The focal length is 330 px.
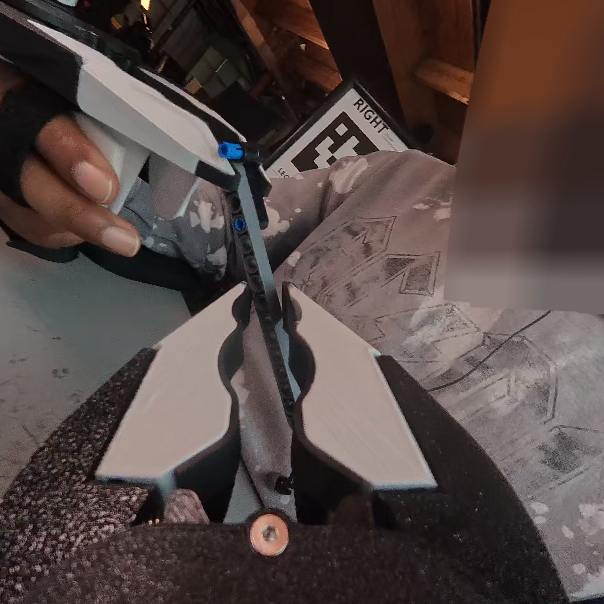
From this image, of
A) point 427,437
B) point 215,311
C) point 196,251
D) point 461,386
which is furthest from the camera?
point 196,251

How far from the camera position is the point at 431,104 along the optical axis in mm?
4909

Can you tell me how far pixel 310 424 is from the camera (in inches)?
2.89

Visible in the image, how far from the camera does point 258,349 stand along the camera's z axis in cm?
32.2

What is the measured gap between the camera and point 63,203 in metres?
0.13

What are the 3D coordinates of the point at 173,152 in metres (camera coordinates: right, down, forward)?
(-0.047, -0.053, 0.117)

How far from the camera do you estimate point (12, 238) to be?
17.5 cm

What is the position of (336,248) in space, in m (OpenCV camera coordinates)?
(0.031, -0.052, 0.344)

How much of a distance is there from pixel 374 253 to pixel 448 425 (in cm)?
25.6

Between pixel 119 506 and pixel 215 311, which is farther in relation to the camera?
pixel 215 311

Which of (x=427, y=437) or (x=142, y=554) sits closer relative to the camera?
(x=142, y=554)

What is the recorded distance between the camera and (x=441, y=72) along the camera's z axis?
14.333ft

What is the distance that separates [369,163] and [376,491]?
371 mm

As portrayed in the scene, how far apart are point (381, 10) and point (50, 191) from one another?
4.81m

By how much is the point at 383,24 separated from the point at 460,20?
75.9 cm

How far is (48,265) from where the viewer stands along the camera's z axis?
0.23 meters

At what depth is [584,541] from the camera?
0.687 ft
